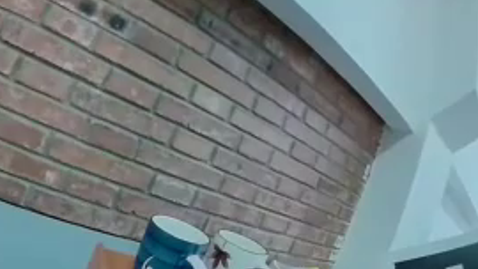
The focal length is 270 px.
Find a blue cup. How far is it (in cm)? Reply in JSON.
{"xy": [169, 245], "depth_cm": 26.8}
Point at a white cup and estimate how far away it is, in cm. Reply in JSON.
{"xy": [239, 257], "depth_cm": 31.4}
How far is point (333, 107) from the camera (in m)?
0.839
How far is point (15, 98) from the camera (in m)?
0.456
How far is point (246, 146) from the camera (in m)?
0.703
